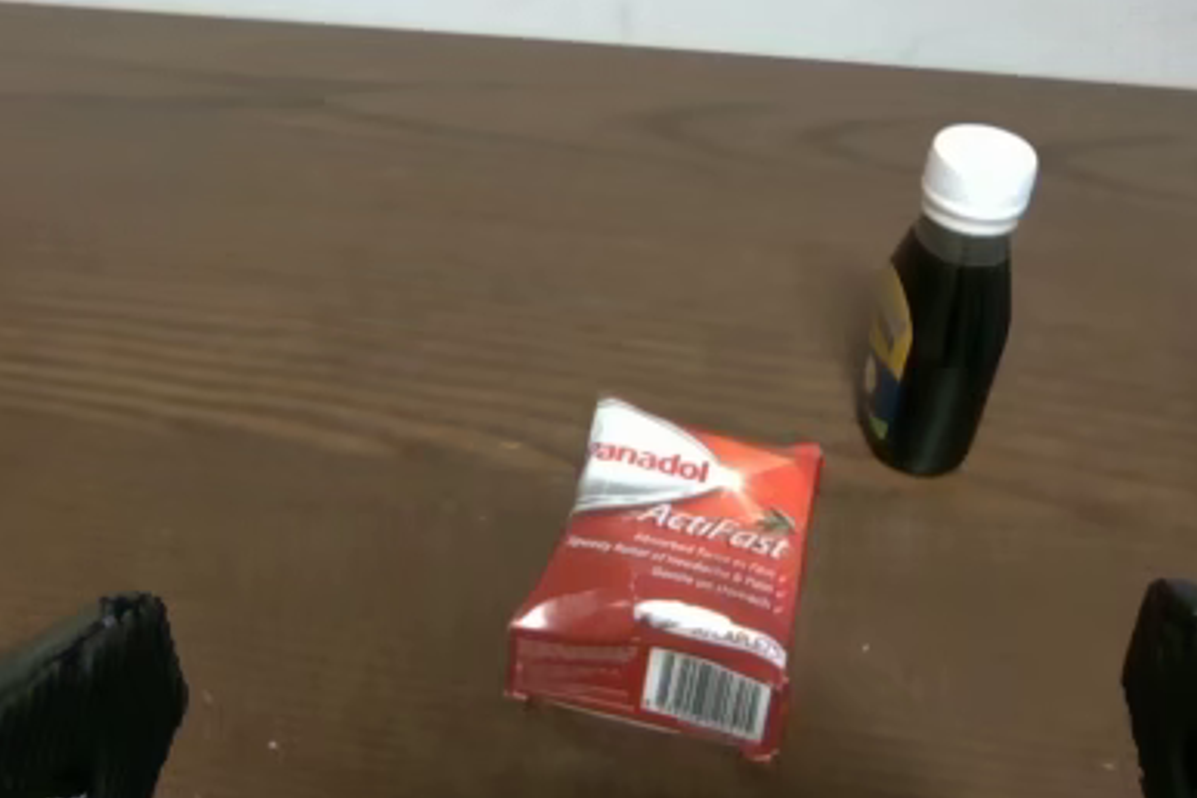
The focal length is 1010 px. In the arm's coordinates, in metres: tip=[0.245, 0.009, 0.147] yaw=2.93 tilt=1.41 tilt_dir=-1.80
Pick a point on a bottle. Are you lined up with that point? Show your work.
Bottle: at (941, 317)
Where the gripper would land if lowered straight down: below the picture
Error right in the picture ≈ 0.096 m
Error up in the picture ≈ 0.173 m
Picture right, in the arm's axes = (cos(yaw), sin(yaw)) = (cos(2.93), sin(2.93)) = (-0.978, 0.210)
Picture up, in the arm's axes = (-sin(yaw), cos(yaw)) = (-0.210, -0.978)
Move = error right × picture right + error up × picture up = 0.096 × (-0.978, 0.210) + 0.173 × (-0.210, -0.978) = (-0.130, -0.149) m
Target = tip + move = (0.245, 0.009) + (-0.130, -0.149) = (0.115, -0.140) m
Length of the move = √((-0.130)² + (-0.149)²) = 0.198 m
Lined up (within 0.02 m)? 0.198 ≥ 0.02, so no
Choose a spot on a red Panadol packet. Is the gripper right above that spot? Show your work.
Red Panadol packet: at (654, 626)
Where the gripper would land if lowered straight down: below the picture
Error right in the picture ≈ 0.014 m
Error up in the picture ≈ 0.091 m
Picture right, in the arm's axes = (cos(yaw), sin(yaw)) = (cos(2.93), sin(2.93)) = (-0.978, 0.210)
Picture up, in the arm's axes = (-sin(yaw), cos(yaw)) = (-0.210, -0.978)
Move = error right × picture right + error up × picture up = 0.014 × (-0.978, 0.210) + 0.091 × (-0.210, -0.978) = (-0.033, -0.086) m
Target = tip + move = (0.245, 0.009) + (-0.033, -0.086) = (0.212, -0.077) m
Length of the move = √((-0.033)² + (-0.086)²) = 0.092 m
Lined up (within 0.02 m)? 0.092 ≥ 0.02, so no
